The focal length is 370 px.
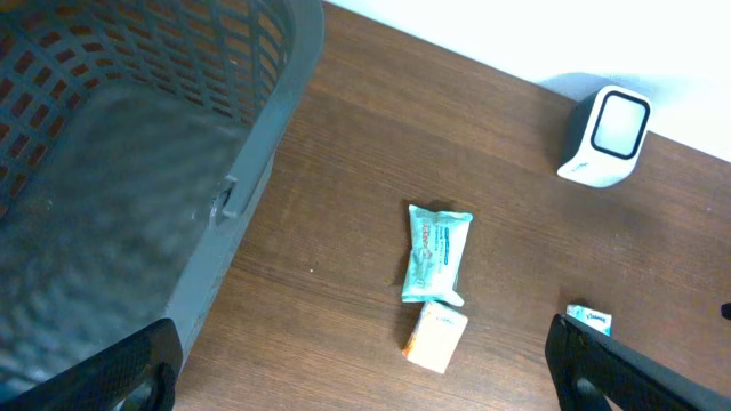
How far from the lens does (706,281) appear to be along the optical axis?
1.899ft

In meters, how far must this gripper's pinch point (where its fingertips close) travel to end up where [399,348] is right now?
0.408

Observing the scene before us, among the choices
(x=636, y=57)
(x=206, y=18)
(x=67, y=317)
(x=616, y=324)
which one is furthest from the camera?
(x=616, y=324)

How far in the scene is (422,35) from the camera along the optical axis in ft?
1.897

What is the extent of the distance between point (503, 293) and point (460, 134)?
23.9 centimetres

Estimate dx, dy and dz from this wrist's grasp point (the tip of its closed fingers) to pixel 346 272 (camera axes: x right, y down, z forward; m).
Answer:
(-0.025, 0.051, 0.387)

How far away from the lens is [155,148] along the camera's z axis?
46.4 centimetres

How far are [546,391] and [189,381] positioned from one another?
455 millimetres

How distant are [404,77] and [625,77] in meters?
0.318

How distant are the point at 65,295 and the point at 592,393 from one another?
1.682ft

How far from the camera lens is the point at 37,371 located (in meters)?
0.391

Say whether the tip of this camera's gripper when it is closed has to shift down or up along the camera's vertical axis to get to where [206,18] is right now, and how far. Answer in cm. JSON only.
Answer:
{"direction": "up", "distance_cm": 19.4}

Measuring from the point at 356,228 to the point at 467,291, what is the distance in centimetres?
17.4

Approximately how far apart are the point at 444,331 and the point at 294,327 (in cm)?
18.5

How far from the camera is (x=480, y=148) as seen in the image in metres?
0.557

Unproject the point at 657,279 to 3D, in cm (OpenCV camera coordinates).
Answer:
(44.7, 11.1, 56.4)

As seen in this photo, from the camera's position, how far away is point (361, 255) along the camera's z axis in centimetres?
49.1

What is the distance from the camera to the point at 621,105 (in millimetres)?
512

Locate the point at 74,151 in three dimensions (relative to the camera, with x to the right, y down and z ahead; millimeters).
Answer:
(-354, -68, 445)

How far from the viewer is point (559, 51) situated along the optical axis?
526 mm

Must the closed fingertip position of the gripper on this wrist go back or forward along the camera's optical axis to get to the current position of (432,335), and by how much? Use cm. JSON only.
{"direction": "forward", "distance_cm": 35.6}

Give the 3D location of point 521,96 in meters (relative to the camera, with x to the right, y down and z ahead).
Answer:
(0.248, -0.177, 0.591)

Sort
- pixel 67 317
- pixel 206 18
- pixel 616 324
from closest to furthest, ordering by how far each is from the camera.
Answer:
1. pixel 206 18
2. pixel 67 317
3. pixel 616 324

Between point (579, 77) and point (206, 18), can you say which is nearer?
point (206, 18)

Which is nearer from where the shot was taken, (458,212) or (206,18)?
(206,18)

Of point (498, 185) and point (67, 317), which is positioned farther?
point (498, 185)

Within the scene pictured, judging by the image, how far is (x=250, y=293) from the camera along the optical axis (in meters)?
0.456
